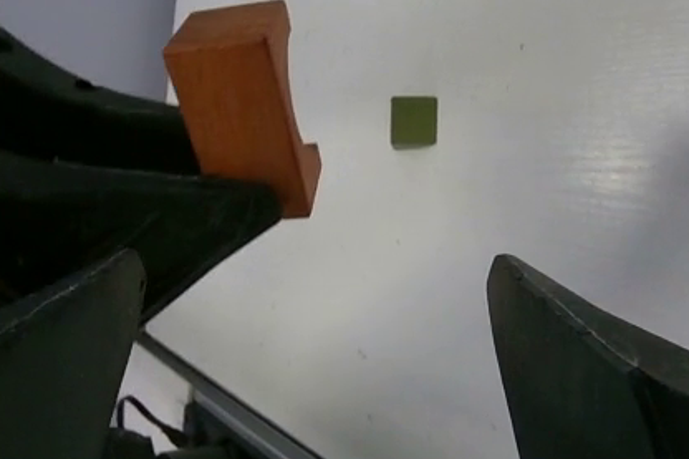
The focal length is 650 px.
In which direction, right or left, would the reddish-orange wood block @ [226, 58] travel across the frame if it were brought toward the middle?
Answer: right
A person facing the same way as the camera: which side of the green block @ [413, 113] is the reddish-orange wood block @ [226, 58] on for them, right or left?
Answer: left
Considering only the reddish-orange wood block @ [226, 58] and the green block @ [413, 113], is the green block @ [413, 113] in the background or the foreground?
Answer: the background
